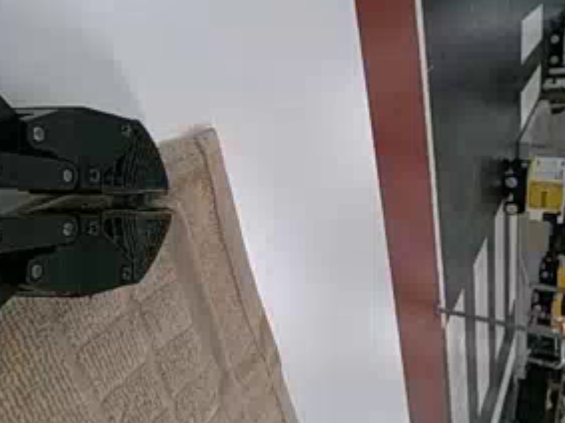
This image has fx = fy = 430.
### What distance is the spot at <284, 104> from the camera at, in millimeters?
290

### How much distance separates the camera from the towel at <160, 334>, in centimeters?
22.8

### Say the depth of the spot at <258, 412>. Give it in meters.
0.295

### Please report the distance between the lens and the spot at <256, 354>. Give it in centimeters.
28.6

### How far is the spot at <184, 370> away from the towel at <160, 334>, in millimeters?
29

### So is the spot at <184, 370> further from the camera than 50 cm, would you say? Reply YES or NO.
NO

